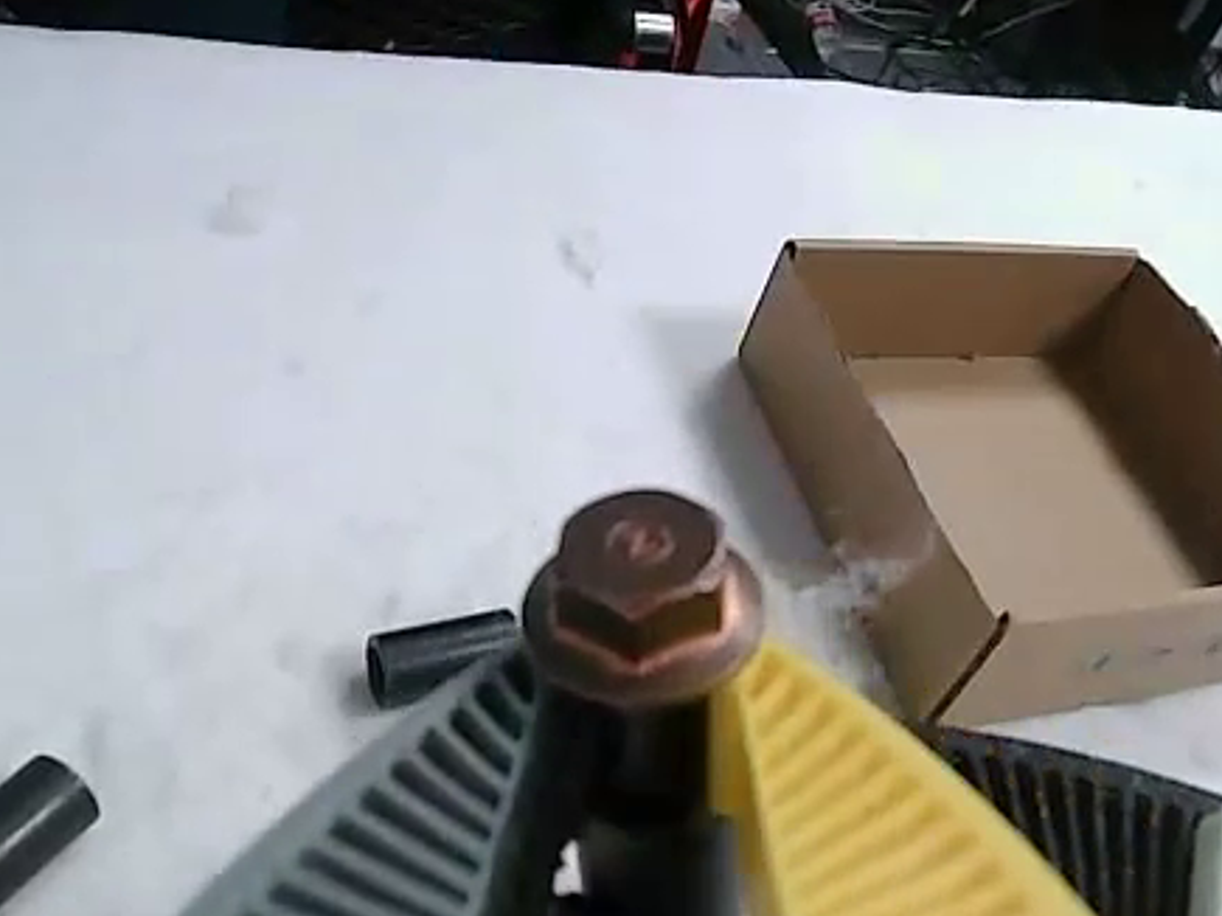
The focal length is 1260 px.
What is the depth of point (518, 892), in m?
0.09
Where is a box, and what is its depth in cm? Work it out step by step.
Location: (1012, 425)
Edge pixels: (963, 249), (1174, 690)
Size in pixels = sqrt((1174 - 963)^2 + (690 - 249)^2) = 489 px
True size ≈ 15.3 cm
Distance = focal length * true size / size in pixels = 1260 * 15.3 / 489 = 39.4 cm
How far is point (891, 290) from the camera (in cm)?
41.6
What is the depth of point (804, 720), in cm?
10.8
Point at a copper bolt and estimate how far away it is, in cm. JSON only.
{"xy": [644, 608], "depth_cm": 10.8}
